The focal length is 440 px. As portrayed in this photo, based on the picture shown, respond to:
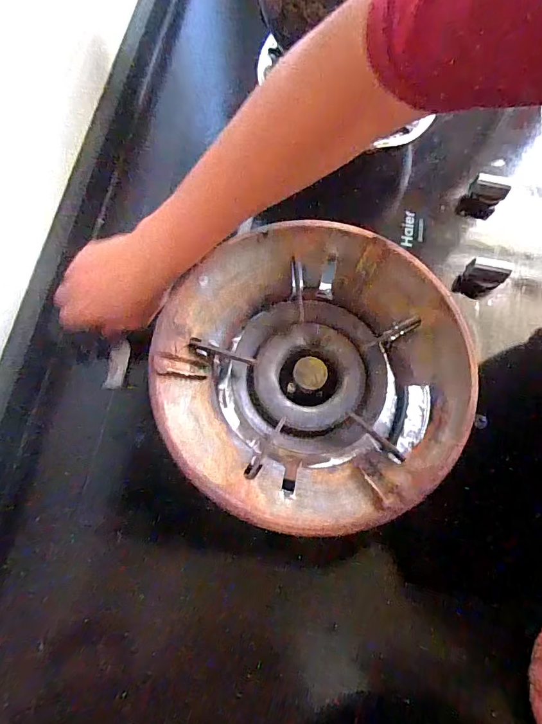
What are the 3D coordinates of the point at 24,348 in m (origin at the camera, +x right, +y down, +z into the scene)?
(-0.232, -0.012, 0.413)

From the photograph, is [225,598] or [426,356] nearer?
[426,356]

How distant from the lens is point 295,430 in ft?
1.217

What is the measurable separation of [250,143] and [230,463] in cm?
23.1

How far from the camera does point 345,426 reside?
0.370m

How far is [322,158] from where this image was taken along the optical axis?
0.988ft

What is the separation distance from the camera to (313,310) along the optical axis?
402 millimetres

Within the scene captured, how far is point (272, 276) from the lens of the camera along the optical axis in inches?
15.50

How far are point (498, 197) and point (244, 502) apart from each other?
430 millimetres

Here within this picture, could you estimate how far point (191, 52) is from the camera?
0.743 metres

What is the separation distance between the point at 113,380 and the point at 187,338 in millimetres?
114

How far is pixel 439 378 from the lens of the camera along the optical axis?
355 mm

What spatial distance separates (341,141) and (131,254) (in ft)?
0.610

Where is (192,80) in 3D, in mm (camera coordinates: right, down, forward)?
(-139, -496, 772)

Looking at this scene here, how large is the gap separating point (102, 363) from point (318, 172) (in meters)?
0.282

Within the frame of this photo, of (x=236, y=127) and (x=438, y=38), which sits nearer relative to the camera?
(x=438, y=38)

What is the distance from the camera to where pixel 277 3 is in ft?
1.322

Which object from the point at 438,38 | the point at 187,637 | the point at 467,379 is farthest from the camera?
the point at 187,637

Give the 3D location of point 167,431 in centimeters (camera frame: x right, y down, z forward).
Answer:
(-7.6, 5.1, 32.0)

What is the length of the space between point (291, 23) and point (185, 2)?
0.403 meters

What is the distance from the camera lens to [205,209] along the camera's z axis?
1.129 ft

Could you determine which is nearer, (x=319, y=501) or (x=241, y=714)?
(x=319, y=501)

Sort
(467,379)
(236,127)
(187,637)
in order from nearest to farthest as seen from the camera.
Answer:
1. (236,127)
2. (467,379)
3. (187,637)
